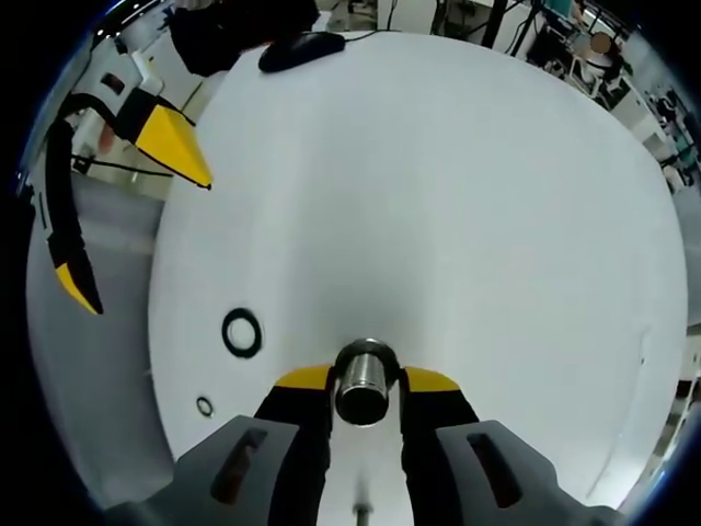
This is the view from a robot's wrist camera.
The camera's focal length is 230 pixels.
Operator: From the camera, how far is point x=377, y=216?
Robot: About 15.1 cm.
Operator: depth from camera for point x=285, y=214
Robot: About 15.5 cm.
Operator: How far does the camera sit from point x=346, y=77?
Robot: About 18.1 cm.
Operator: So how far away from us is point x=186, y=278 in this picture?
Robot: About 15.2 cm.
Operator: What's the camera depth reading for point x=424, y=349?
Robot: About 13.5 cm.
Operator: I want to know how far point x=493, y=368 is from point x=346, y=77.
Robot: About 29.1 cm.
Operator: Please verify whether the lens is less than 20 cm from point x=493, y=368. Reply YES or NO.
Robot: YES.
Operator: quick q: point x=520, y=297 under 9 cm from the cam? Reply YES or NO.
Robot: NO.
